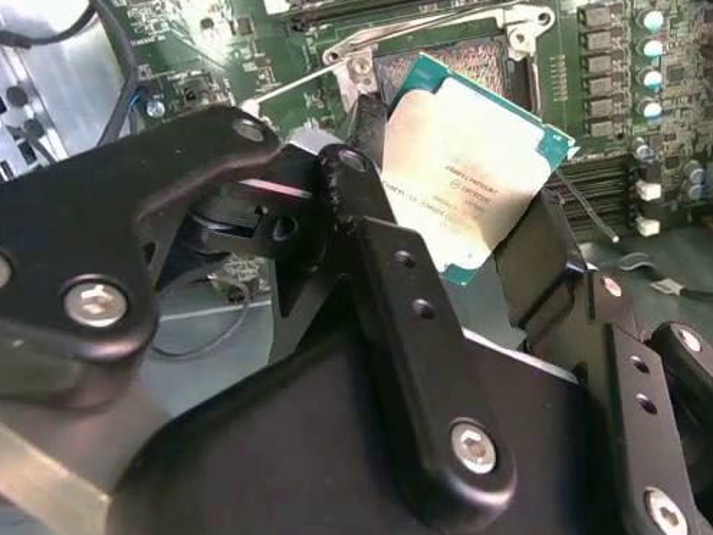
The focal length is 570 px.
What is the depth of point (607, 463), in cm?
7.3
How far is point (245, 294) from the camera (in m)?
0.309
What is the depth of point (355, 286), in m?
0.084
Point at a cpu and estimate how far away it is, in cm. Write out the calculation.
Location: (462, 183)
Opposite edges: (392, 111), (521, 218)
Span in pixels = sqrt((521 - 392)^2 + (218 - 111)^2) = 168 px
Physical span: about 4.4 cm
Depth = focal length * physical span / span in pixels = 570 * 4.4 / 168 = 14.9 cm
